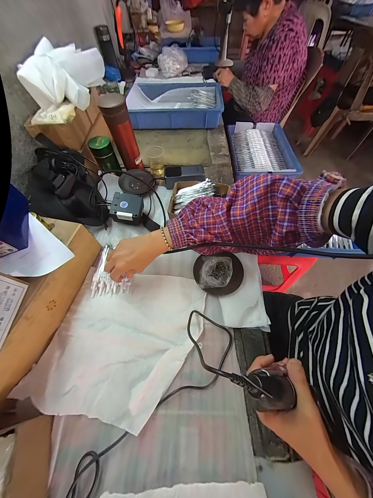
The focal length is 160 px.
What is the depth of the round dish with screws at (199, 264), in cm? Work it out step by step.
Edge pixels: (193, 274), (243, 274)
Actual size ≈ 11.9 cm
Apparent size = 243 − 193 = 50 px
Distance = focal length × actual size / apparent size = 160 × 11.9 / 50 = 38.1 cm
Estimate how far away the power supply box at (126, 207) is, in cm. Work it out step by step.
Edge pixels: (110, 206), (143, 212)
Actual size ≈ 9.6 cm
Apparent size = √((143 − 110)² + (212 − 206)²) = 34 px
Distance = focal length × actual size / apparent size = 160 × 9.6 / 34 = 45.2 cm
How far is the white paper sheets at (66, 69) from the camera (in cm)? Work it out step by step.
Edge pixels: (16, 72), (105, 72)
Actual size ≈ 26.7 cm
Apparent size = 105 − 16 = 89 px
Distance = focal length × actual size / apparent size = 160 × 26.7 / 89 = 48.0 cm
